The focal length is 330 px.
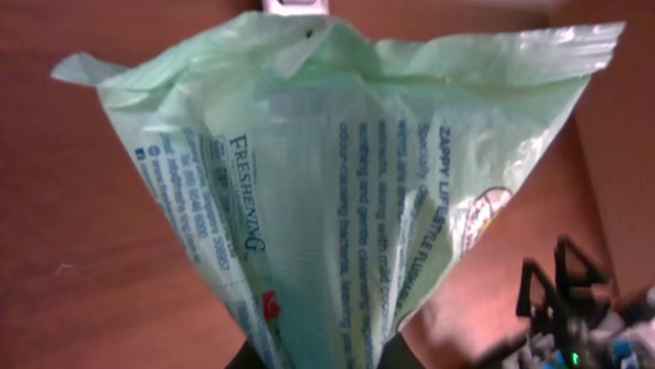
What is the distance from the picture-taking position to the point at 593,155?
858 mm

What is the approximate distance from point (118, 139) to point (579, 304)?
623 mm

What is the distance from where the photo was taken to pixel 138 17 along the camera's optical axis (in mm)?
416

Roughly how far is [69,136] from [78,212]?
0.279 ft

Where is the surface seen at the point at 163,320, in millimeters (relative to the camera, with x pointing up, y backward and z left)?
(-155, -380, 191)

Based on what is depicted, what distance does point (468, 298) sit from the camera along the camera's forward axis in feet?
1.99

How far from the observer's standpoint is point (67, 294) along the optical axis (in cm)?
34.3

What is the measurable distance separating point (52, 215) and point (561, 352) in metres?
0.62

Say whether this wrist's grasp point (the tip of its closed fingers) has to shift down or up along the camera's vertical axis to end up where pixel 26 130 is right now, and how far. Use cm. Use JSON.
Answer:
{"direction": "up", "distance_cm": 9.2}

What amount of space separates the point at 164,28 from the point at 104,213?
0.25m

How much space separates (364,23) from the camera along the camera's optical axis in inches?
23.10

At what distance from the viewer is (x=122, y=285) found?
367 mm

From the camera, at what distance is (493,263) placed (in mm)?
651

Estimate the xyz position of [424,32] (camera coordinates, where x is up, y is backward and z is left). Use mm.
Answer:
(302, -654, -189)

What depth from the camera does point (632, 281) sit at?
824 millimetres

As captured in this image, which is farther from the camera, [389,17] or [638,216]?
[638,216]

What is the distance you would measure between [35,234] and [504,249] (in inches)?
29.21

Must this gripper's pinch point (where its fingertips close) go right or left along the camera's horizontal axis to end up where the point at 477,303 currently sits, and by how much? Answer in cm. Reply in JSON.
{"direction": "right", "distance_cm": 27.8}

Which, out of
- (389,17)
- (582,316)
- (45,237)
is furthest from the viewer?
(389,17)

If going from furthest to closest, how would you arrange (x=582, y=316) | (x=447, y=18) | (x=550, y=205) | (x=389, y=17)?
(x=550, y=205) > (x=447, y=18) > (x=389, y=17) > (x=582, y=316)

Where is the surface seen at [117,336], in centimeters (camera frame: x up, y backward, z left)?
(-16.5, -35.8, 23.0)

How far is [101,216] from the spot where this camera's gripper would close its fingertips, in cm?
37.1

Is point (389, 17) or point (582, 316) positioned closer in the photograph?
point (582, 316)

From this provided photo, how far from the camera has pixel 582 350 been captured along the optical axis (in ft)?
1.34

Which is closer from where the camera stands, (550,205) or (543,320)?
(543,320)

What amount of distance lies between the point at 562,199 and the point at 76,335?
95.2 centimetres

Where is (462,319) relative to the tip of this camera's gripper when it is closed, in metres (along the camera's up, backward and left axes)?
(-0.206, -0.497, -0.240)
